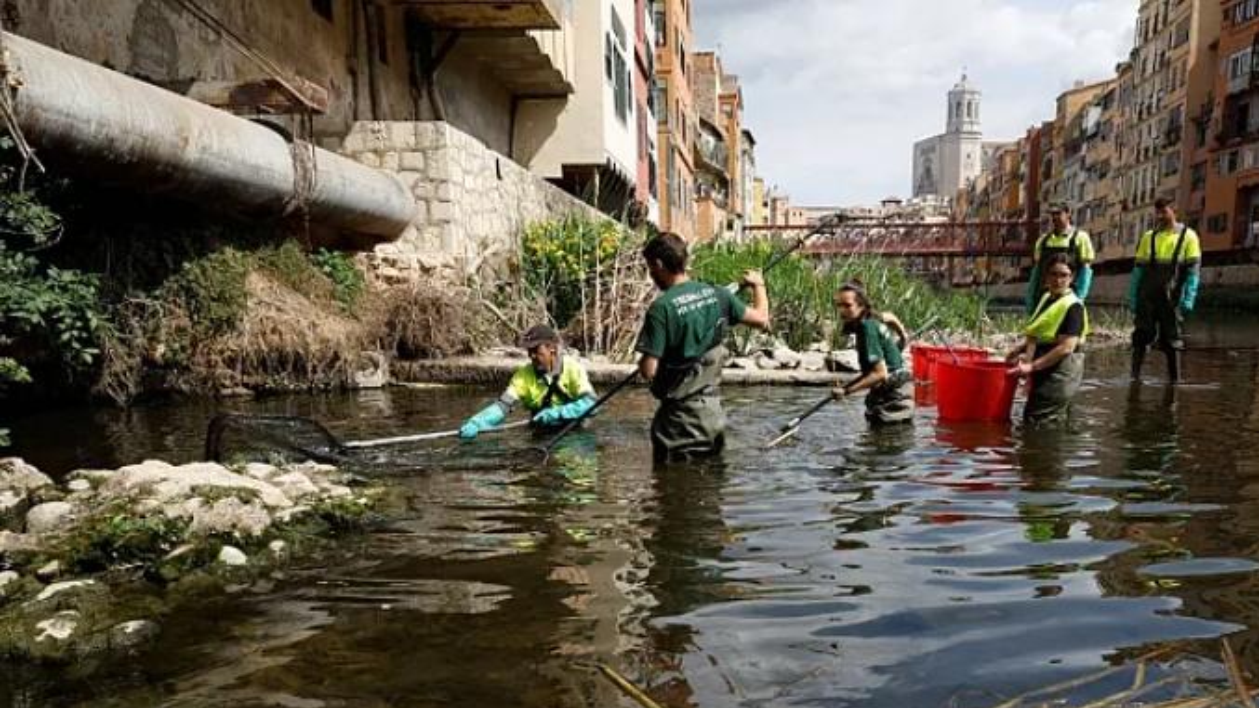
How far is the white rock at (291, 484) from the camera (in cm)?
497.1
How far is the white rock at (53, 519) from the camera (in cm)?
403.1
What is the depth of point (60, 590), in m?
3.449
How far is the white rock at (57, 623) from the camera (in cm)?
317.0
